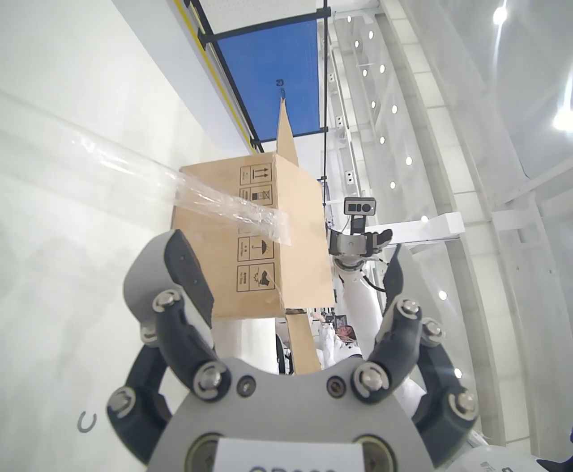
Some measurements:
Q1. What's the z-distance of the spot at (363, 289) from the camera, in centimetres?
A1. about 51.8 centimetres

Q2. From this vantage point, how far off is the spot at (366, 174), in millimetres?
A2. about 7418 millimetres

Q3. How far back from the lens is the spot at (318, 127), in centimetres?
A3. about 297.9 centimetres

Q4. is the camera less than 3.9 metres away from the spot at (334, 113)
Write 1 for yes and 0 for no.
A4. 0

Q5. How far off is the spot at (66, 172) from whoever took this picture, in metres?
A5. about 0.175 metres

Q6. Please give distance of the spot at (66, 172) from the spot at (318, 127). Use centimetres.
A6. about 321.8 centimetres

